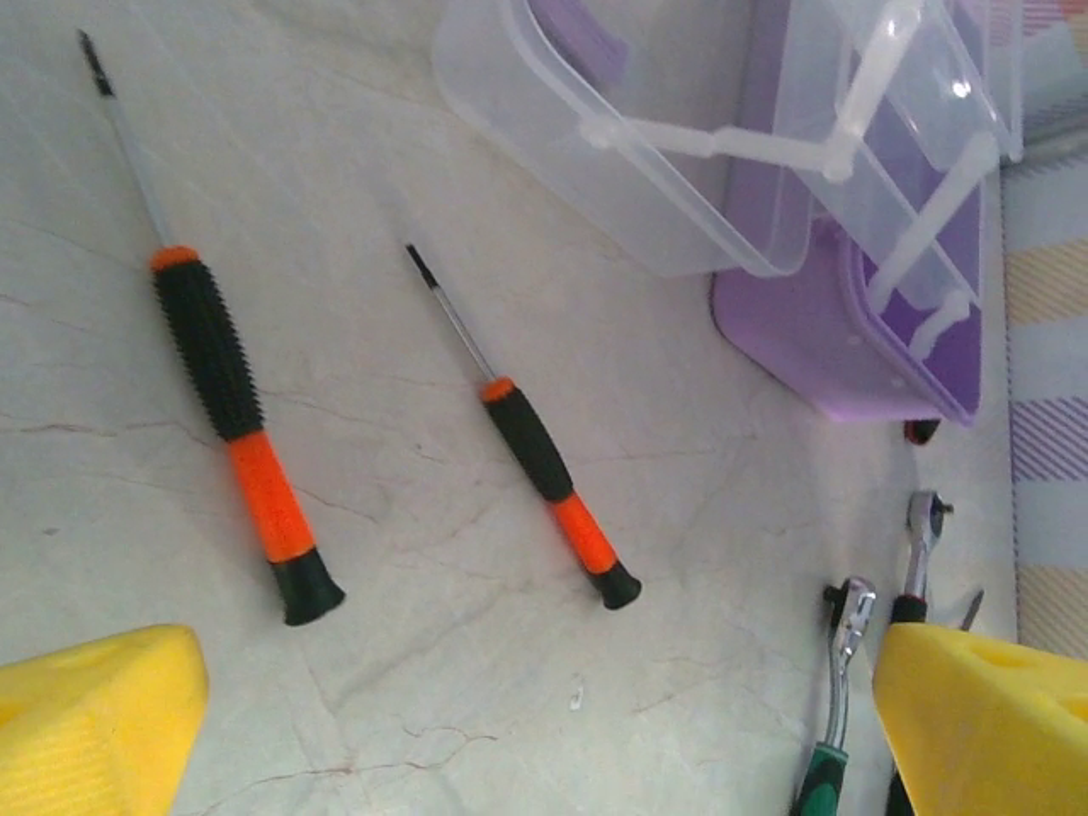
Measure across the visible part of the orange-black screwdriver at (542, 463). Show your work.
Actual size ≈ 14.5 cm
Endpoints: (409, 245), (628, 603)
Apparent size = √((628 - 409)² + (603 - 245)²) = 420 px
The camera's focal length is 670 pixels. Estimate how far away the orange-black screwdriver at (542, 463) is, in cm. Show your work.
Distance from the camera = focal length × actual size / apparent size = 670 × 14.5 / 420 = 23.1 cm
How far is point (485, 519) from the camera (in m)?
0.217
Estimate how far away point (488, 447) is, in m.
0.220
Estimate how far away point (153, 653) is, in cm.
8.2
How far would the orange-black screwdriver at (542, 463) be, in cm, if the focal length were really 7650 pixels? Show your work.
Distance from the camera = focal length × actual size / apparent size = 7650 × 14.5 / 420 = 264.1 cm
